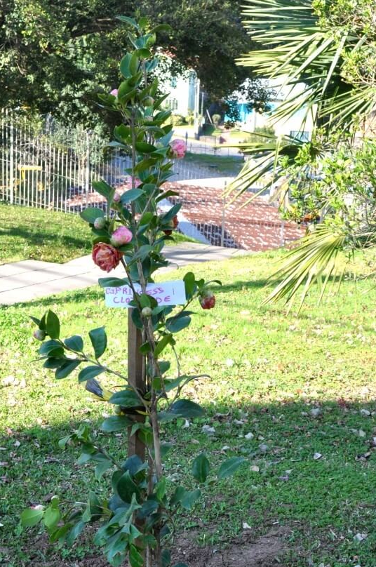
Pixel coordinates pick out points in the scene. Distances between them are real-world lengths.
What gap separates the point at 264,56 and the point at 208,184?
19.4 metres

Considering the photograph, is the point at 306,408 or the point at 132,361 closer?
the point at 132,361

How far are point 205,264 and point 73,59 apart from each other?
12.6ft

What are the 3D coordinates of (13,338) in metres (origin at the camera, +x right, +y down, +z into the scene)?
(-1.39, 0.44, 7.06)

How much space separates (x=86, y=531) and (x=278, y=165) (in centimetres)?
308

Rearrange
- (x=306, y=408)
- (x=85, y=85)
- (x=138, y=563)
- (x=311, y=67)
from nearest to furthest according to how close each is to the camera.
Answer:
(x=138, y=563) → (x=306, y=408) → (x=311, y=67) → (x=85, y=85)

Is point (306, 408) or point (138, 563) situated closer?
point (138, 563)

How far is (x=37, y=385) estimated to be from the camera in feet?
19.7

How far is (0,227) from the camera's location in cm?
1314

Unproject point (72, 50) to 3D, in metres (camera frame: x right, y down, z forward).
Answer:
(-1.69, -3.38, 13.31)

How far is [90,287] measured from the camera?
31.7 ft

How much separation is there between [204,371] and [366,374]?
1.22m

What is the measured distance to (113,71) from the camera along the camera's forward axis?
43.8 ft

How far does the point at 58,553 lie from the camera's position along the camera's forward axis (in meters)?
3.72

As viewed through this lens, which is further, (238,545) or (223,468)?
(238,545)

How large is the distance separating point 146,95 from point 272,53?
4785 mm

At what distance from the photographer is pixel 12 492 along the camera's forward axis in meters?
4.27

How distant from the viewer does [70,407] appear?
5571 mm

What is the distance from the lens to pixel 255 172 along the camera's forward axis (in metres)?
6.56

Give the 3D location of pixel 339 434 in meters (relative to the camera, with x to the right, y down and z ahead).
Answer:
(0.90, 0.90, 5.22)

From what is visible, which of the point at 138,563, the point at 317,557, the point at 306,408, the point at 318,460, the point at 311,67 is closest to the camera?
the point at 138,563

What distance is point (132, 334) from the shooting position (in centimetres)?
278

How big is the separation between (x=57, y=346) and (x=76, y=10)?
11.1 meters
